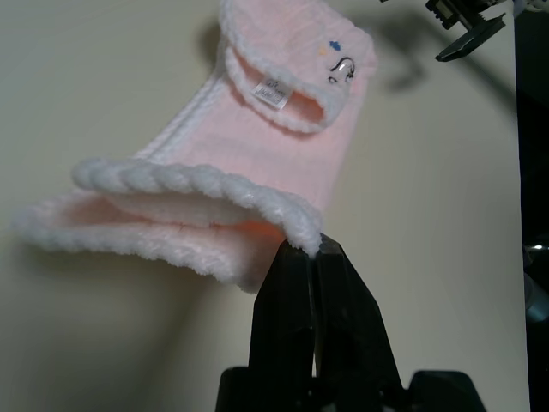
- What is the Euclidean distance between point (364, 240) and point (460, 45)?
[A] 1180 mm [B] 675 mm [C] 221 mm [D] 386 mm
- [C] 221 mm
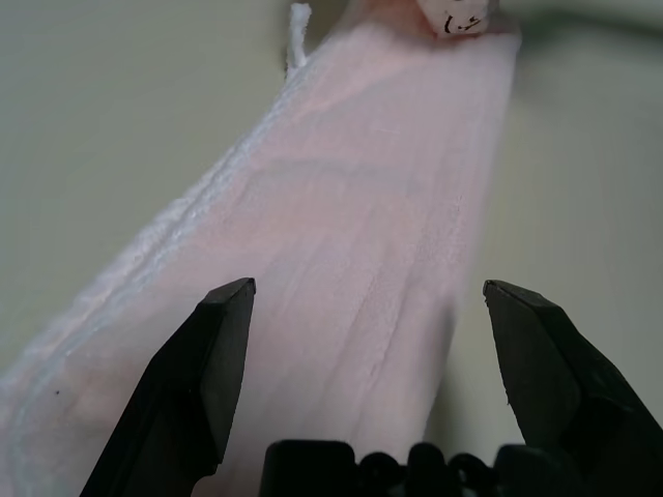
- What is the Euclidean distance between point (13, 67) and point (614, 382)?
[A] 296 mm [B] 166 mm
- [A] 296 mm
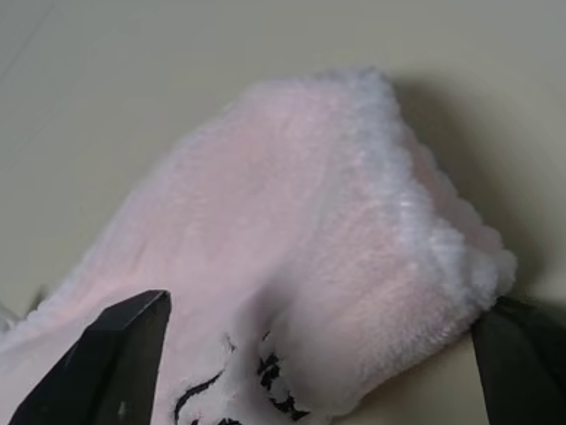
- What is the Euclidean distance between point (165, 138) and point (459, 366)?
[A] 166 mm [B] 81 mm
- [A] 166 mm
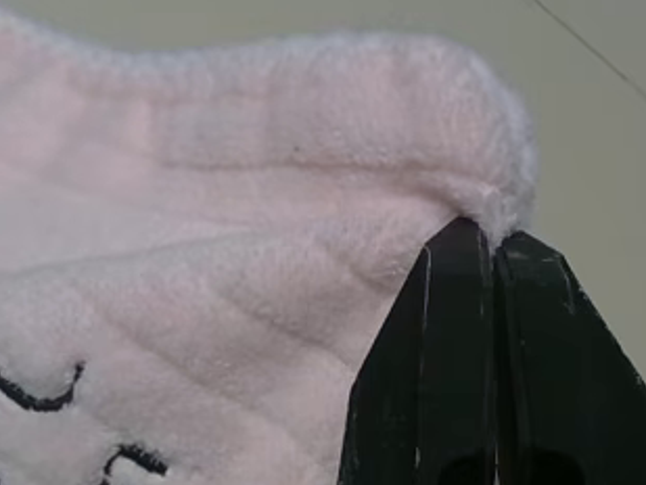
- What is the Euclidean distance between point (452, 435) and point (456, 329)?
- 17 mm.
